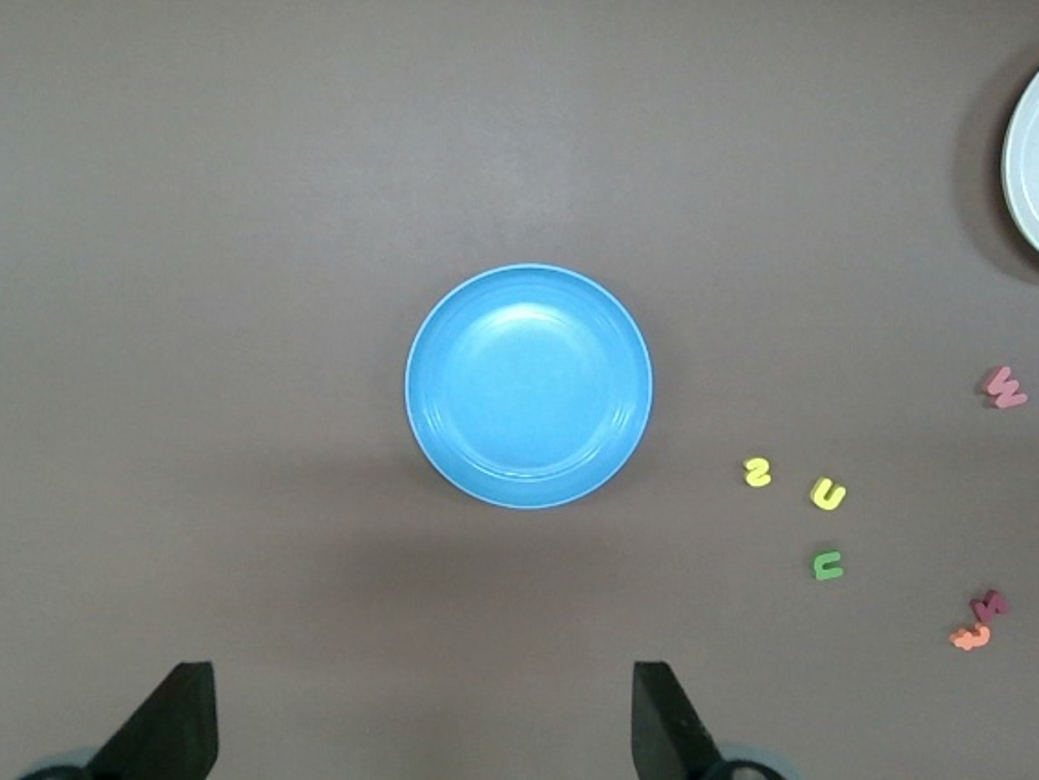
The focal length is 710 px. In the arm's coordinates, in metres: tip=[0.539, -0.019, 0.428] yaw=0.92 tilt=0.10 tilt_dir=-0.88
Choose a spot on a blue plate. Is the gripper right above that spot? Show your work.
Blue plate: pixel (528, 379)
Going straight down, the gripper lands at: (470, 391)
Gap right in the picture ≈ 0.048 m
Gap up in the picture ≈ 0.010 m
Picture right, in the arm's axes = (cos(yaw), sin(yaw)) = (cos(0.92), sin(0.92)) = (0.606, 0.796)
Picture up, in the arm's axes = (-sin(yaw), cos(yaw)) = (-0.796, 0.606)
Move = gap right * picture right + gap up * picture up = 0.048 * (0.606, 0.796) + 0.010 * (-0.796, 0.606) = (0.021, 0.044) m
Target = tip + move = (0.539, -0.019) + (0.021, 0.044) = (0.560, 0.025) m
Distance to move = sqrt(0.021^2 + 0.044^2) = 0.049 m
Lined up (within 0.02 m)? 0.049 >= 0.02, so no
